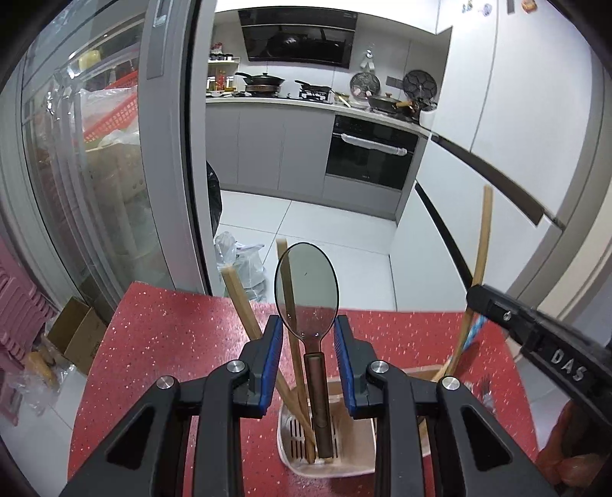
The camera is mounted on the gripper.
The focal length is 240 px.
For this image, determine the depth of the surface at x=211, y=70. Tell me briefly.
That's 4.7 ft.
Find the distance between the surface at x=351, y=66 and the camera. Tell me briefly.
I'd say 4.9 ft.
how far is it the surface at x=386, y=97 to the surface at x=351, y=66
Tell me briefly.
approx 1.7 ft
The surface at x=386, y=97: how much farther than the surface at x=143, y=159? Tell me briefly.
Just about 3.8 ft.
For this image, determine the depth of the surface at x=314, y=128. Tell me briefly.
Depth: 4.8 ft.
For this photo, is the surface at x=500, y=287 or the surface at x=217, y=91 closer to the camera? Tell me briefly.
It looks like the surface at x=500, y=287 is nearer.
